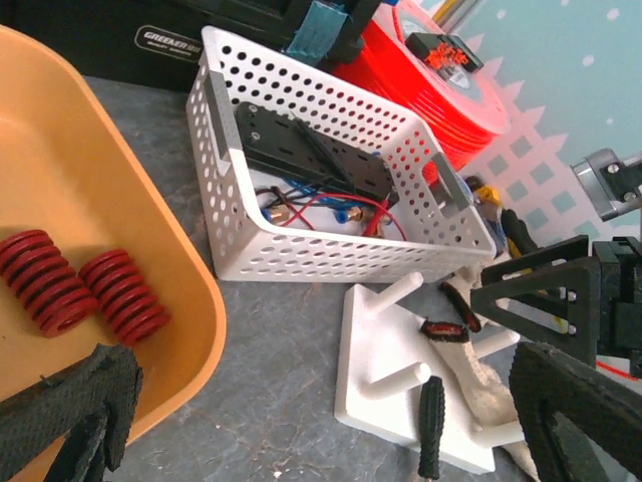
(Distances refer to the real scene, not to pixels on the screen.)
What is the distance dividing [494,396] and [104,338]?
12.19 inches

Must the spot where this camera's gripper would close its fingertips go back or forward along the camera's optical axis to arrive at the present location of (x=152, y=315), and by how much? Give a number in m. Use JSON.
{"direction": "forward", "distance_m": 0.131}

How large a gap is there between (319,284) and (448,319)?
0.580 ft

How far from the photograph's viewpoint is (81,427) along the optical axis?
3.17 inches

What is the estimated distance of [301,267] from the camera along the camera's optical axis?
1.024 ft

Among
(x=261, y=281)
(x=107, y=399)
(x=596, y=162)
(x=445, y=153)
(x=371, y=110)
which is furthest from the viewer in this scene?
(x=445, y=153)

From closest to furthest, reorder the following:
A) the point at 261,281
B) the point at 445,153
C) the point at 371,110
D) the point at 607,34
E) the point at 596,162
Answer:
the point at 596,162 < the point at 261,281 < the point at 371,110 < the point at 445,153 < the point at 607,34

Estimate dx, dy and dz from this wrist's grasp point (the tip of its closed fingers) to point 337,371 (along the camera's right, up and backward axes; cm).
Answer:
(0.8, -6.8, -22.3)

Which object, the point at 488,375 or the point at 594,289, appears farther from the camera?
the point at 488,375

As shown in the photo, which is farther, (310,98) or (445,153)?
(445,153)

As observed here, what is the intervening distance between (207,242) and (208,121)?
10.1cm

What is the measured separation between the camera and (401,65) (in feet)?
1.56

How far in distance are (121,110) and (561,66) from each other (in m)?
0.69

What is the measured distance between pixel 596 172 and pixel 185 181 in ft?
0.99

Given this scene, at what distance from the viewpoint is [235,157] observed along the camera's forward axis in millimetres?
257

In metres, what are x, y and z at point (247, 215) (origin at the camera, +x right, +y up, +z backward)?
(-0.053, 0.020, -0.259)

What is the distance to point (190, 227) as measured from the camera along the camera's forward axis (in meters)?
0.31

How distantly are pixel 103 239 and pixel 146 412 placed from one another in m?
0.13

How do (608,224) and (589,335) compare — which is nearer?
(589,335)

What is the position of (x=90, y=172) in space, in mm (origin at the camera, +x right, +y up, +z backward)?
(-154, 48, -253)

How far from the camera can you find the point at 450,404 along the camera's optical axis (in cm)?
35.2

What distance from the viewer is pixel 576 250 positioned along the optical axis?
0.824 feet

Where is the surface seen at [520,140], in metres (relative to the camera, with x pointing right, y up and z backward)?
(0.357, 0.195, -0.718)

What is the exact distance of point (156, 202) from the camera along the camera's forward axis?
0.23m

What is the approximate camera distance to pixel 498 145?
745 millimetres

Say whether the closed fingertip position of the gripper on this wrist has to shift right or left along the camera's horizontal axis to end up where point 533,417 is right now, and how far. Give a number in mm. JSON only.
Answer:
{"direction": "right", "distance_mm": 45}

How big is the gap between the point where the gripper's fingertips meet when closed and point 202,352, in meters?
0.13
